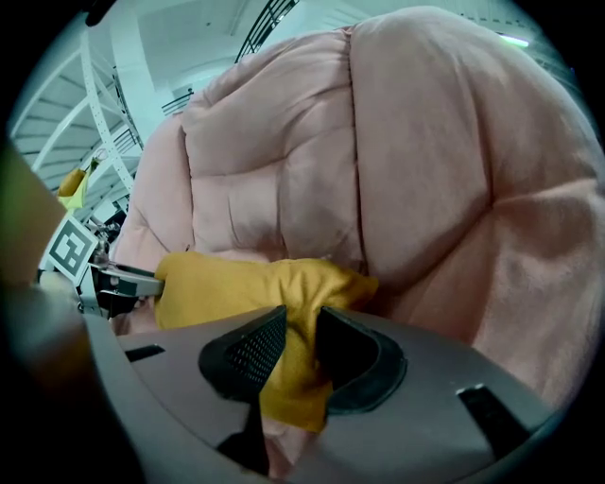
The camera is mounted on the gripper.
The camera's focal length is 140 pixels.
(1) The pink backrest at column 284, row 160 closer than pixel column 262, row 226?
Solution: yep
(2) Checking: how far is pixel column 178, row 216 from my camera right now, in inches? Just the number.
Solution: 9.8
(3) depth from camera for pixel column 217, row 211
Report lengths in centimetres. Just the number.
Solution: 23.7
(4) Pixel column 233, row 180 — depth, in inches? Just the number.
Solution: 8.7
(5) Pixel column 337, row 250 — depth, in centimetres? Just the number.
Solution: 16.2
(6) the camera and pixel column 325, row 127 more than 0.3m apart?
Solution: nope
